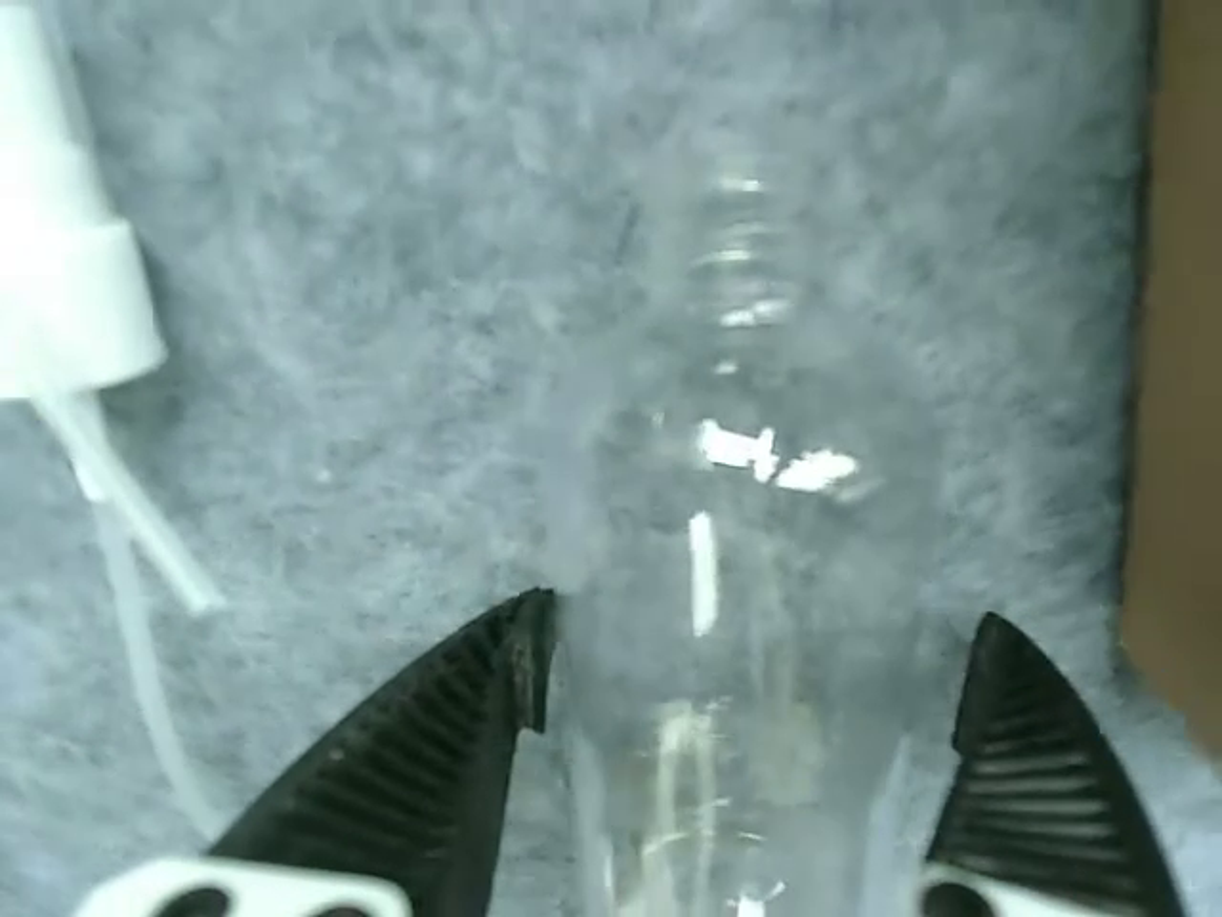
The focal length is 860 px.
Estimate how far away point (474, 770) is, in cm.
9.3
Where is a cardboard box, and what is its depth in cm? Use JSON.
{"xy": [1173, 564], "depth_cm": 10.4}
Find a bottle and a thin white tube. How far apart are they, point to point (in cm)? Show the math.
Bottle: pixel (745, 476), depth ≈ 10.9 cm
Thin white tube: pixel (117, 545), depth ≈ 12.5 cm
Gap in the image plane ≈ 9.0 cm
Depth gap = 12.5 − 10.9 = 1.6 cm
Total distance = √(gap in the image plane² + depth gap²) = √(9.0² + 1.6²) = 9.1 cm
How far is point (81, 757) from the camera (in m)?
0.143
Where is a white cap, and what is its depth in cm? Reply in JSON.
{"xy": [73, 285], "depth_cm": 9.3}
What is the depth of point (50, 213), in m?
0.091
